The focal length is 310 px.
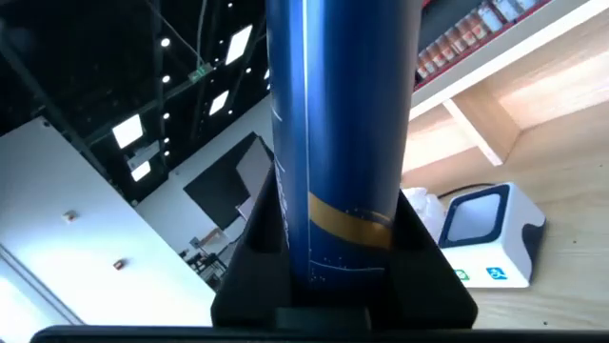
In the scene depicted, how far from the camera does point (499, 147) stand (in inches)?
21.14

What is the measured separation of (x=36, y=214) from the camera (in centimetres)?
244.1

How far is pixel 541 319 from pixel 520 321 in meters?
0.021

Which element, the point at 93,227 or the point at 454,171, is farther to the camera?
the point at 93,227

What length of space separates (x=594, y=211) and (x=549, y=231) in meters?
0.043

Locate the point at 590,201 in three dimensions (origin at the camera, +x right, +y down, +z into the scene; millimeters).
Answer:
(311, 34, 336)

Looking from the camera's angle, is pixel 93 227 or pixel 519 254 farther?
pixel 93 227

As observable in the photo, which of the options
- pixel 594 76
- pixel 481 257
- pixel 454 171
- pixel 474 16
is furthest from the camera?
pixel 474 16

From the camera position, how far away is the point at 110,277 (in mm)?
2506

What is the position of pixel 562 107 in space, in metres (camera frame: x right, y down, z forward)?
(0.417, -0.102, 0.497)

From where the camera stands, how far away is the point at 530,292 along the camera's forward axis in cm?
30.3

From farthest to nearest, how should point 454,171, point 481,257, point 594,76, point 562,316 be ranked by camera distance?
point 454,171 → point 594,76 → point 481,257 → point 562,316

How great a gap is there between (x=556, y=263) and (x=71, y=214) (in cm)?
312.9

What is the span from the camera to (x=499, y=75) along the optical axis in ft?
1.730

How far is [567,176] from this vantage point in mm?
390

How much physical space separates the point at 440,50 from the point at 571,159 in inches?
75.89

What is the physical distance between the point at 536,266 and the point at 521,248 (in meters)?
0.023

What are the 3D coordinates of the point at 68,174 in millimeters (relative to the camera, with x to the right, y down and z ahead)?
(-2022, 39, 2645)

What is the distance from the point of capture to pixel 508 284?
324mm

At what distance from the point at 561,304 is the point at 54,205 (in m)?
3.194

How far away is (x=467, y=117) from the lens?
537mm

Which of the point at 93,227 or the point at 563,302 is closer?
the point at 563,302

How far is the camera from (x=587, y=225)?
0.314m
